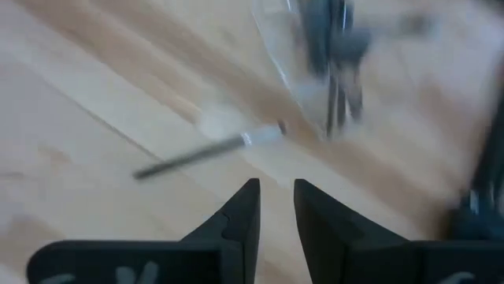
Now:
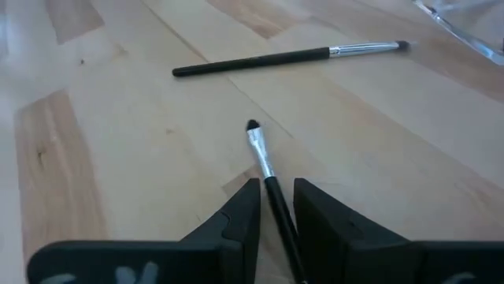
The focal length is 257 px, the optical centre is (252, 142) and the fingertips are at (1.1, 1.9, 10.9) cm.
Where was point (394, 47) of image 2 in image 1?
[278, 131]
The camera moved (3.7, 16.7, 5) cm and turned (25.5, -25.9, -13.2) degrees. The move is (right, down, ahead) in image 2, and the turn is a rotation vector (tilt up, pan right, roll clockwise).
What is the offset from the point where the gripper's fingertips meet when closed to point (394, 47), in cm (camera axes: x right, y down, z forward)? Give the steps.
Same point in image 1: (278, 131)
Lens distortion: small
With the camera's turn undone = (278, 131) rotated by (-25.5, 25.9, 13.2) degrees = (408, 287)
Parallax in y = 287 - 47 = 240 px
Pixels from centre = 287 - 142 = 145 px
Depth = (focal length × move down - pixels from centre × move ahead) / parallax = (257 × 16.7 - 145 × 5) / 240 = (4291.9 - 725) / 240 = 3566.9 / 240 = 14.9 cm
Right of the camera = (x - centre x) × depth / focal length = (394 - 252) × 14.9 / 257 = 8.2 cm
Down from the camera = (y - centre y) × depth / focal length = (47 - 142) × 14.9 / 257 = -5.5 cm
From the fingertips = (right, down, depth) - fingertips = (8.2, -5.5, 14.9) - (1.1, 1.9, 10.9) = (7.1, -7.4, 4.0) cm
If I closed now, would that point be between the fingertips? no
